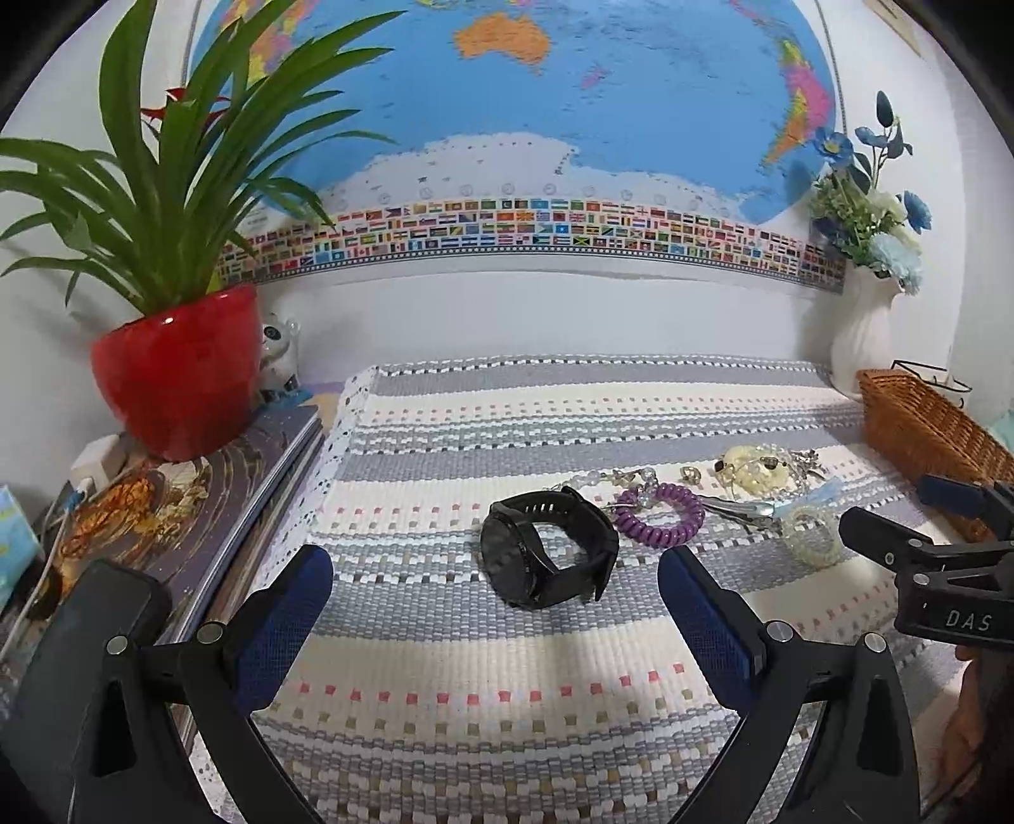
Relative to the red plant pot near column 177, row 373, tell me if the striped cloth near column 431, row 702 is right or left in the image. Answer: right
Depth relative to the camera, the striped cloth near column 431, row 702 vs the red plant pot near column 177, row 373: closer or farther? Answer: closer
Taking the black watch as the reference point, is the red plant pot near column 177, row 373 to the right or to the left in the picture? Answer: left
